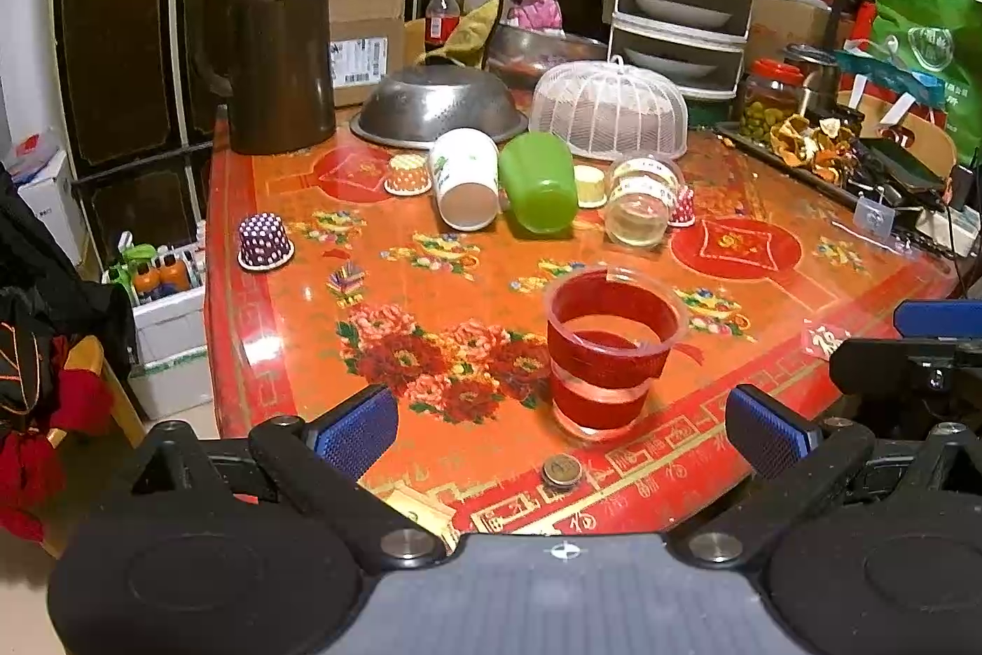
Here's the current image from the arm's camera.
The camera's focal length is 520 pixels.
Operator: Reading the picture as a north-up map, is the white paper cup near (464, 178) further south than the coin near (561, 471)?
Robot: no
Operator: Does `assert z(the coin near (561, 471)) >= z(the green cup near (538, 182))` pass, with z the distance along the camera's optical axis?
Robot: no
